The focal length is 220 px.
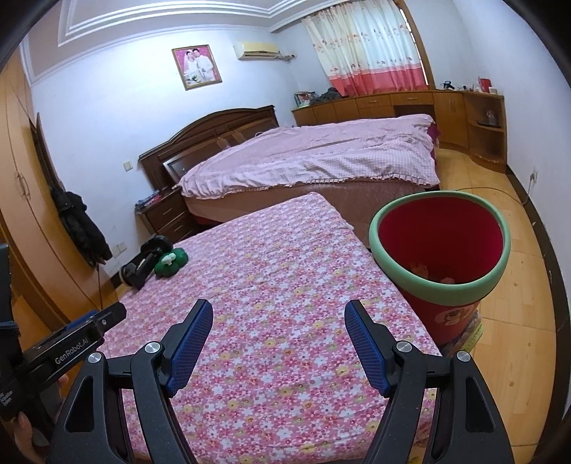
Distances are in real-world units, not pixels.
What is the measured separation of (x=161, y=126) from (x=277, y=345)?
247.5 cm

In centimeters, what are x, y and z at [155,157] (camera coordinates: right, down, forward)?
(-127.8, -89.2, 187.4)

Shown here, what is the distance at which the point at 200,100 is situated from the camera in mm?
2112

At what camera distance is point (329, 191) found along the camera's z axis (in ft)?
3.031

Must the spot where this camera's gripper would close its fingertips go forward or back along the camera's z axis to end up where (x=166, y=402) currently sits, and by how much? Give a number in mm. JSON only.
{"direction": "back", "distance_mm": 80}

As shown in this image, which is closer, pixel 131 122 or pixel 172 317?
pixel 172 317

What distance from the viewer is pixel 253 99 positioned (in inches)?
104.76

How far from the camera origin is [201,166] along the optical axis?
77.64 inches

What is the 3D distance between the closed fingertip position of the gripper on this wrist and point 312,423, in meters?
0.131

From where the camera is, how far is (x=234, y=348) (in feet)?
0.827

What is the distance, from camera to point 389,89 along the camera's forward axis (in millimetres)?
2339

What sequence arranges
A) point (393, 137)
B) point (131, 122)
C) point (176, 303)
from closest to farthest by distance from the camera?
point (176, 303)
point (393, 137)
point (131, 122)

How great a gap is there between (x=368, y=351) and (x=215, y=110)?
2.915 m

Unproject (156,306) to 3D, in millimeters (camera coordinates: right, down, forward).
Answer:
(-245, 123, 376)

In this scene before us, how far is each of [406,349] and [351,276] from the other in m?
0.225

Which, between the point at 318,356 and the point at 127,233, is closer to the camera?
the point at 318,356

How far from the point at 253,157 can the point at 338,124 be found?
1.044 metres

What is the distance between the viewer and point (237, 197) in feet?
4.497

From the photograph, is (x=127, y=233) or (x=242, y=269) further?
(x=127, y=233)

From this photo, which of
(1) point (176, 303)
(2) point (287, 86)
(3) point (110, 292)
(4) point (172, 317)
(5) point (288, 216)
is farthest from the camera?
(2) point (287, 86)

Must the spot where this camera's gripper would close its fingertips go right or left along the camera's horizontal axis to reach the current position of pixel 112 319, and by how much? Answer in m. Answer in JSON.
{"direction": "left", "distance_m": 0.152}

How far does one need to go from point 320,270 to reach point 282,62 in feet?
13.403

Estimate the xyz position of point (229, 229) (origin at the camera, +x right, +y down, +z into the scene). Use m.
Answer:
(-0.129, -0.037, 0.548)

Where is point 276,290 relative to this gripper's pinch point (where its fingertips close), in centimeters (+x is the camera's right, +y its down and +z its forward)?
(-0.8, 3.1, 19.3)

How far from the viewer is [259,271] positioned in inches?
14.52

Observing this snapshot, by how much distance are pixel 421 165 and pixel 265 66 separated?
3281mm

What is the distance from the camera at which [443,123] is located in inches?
74.19
